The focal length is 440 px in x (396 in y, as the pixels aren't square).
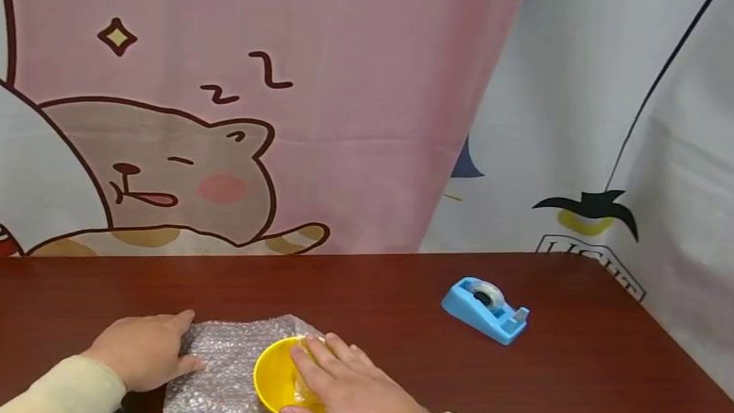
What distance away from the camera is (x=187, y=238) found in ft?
2.123

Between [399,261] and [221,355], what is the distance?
0.353 m

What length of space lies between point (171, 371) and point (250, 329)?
14.1 centimetres

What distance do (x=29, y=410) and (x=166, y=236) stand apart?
36.8 centimetres

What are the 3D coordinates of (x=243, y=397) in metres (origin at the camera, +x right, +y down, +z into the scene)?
(-0.136, 0.239, 0.468)

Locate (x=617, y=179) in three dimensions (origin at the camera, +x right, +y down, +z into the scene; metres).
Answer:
(0.340, -0.038, 0.719)

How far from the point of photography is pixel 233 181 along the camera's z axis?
1.952 feet

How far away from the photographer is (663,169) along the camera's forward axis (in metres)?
0.657

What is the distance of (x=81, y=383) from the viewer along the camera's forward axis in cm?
32.6

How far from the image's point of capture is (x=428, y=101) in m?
0.555

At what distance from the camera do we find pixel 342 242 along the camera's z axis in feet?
2.317

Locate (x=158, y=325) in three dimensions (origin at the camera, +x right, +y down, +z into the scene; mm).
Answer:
(-226, 144, 445)

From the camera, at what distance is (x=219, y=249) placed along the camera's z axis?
673 mm

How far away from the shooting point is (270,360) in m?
0.468

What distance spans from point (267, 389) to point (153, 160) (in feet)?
1.140

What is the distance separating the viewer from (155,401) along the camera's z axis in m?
0.441

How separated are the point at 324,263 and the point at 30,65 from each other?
1.657ft

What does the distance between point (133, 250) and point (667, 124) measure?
29.22 inches
